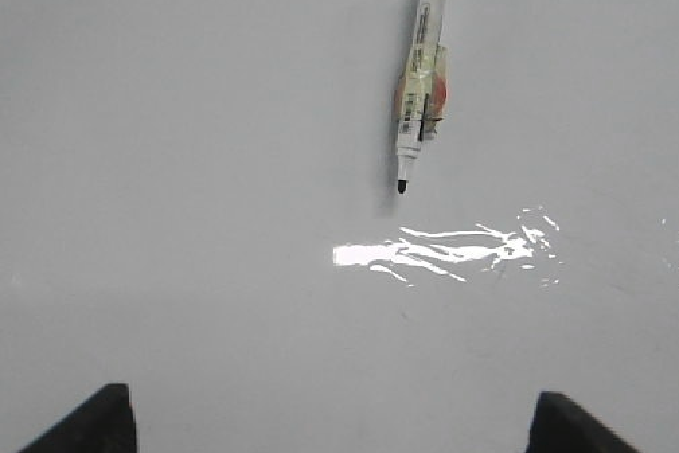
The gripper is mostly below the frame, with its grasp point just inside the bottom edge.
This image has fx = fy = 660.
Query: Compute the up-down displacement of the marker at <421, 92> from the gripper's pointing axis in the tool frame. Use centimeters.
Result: Up: 2.2 centimetres.
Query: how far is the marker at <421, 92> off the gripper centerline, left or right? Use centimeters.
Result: Right: 5.4 centimetres.
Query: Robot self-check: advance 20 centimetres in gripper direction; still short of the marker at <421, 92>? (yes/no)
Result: Yes.
